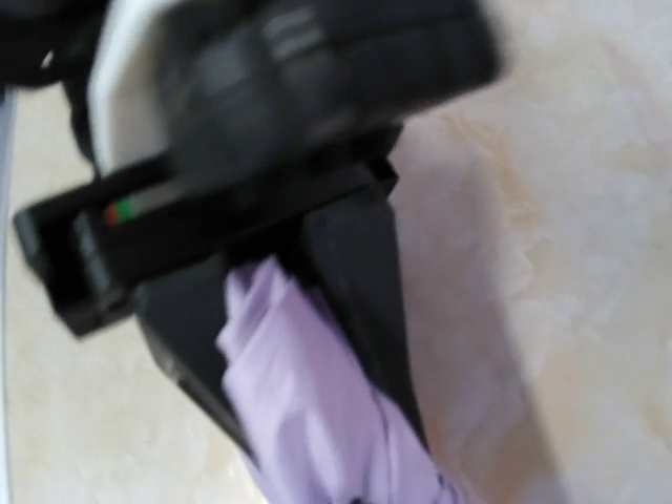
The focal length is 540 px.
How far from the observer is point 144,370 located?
0.205 meters

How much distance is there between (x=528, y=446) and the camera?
0.160 meters

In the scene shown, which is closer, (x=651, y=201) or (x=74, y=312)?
(x=74, y=312)

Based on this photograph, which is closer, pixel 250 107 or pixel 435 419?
pixel 250 107

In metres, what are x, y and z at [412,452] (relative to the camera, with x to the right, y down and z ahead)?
(0.019, 0.047, 0.121)

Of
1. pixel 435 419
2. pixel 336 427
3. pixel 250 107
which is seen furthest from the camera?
pixel 435 419

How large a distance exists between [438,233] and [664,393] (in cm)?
9.4

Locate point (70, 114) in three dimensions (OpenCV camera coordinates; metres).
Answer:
(-0.079, -0.042, 0.150)

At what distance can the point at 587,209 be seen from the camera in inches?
7.01

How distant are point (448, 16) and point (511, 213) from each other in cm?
13.5

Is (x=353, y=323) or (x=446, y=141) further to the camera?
(x=446, y=141)

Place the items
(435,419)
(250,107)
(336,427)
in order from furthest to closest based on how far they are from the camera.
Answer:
(435,419)
(336,427)
(250,107)

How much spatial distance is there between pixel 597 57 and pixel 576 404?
0.448 ft

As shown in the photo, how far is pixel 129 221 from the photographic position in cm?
11.9

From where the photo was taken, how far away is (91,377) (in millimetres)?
212

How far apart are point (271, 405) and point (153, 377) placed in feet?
0.356

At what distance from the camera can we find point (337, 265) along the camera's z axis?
0.424ft

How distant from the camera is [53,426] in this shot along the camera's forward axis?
0.209m

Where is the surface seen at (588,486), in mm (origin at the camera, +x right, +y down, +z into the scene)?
(81, 74, 150)

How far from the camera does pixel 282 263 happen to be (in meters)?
0.139

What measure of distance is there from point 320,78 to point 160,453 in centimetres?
17.7

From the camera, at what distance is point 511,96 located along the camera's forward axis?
202mm
